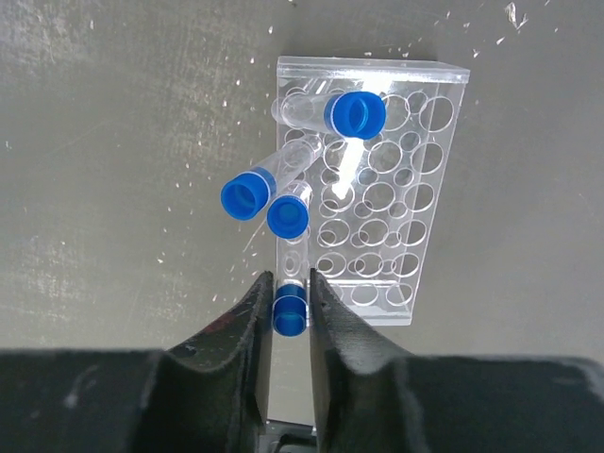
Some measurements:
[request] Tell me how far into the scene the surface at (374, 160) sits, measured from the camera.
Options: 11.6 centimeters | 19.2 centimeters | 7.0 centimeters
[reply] 19.2 centimeters
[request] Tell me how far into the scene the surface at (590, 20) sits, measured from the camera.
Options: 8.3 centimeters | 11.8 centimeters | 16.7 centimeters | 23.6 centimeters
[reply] 16.7 centimeters
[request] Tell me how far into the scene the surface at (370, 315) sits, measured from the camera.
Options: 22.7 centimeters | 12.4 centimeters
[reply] 22.7 centimeters
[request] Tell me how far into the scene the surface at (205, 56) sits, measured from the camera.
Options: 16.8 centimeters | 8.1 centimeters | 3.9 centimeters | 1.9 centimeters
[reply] 16.8 centimeters
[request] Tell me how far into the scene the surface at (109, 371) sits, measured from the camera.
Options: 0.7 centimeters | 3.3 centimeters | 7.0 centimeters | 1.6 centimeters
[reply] 3.3 centimeters
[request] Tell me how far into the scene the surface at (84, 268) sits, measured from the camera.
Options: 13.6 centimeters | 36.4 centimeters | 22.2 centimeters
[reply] 22.2 centimeters
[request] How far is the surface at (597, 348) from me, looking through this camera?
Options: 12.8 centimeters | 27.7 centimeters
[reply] 27.7 centimeters
